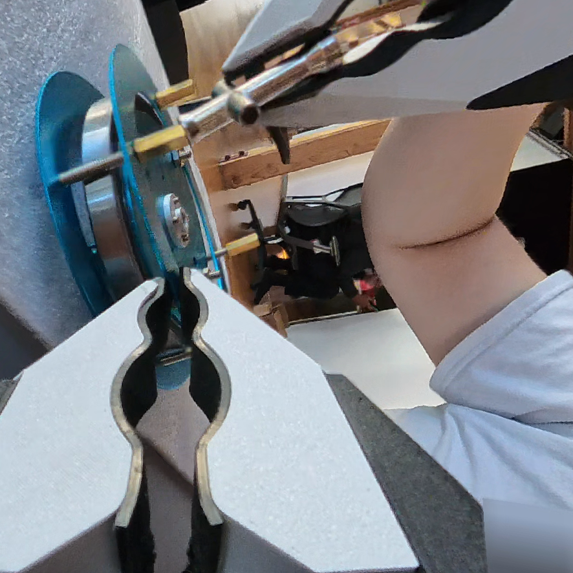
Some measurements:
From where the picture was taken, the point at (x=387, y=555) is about 6.7cm away.
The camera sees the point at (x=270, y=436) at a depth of 8.3cm.
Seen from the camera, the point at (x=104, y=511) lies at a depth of 6.5cm.
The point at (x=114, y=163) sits 14.1cm from the camera.
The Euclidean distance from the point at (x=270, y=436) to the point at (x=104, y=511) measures 2.9cm.
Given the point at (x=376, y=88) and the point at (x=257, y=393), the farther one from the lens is the point at (x=376, y=88).
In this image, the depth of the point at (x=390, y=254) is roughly 46.4cm.
